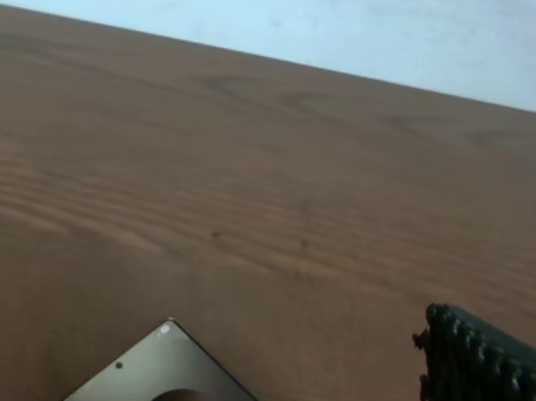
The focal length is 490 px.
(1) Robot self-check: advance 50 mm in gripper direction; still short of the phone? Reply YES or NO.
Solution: YES
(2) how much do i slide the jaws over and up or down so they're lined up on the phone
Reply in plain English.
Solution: Just 15 mm left and 128 mm down.
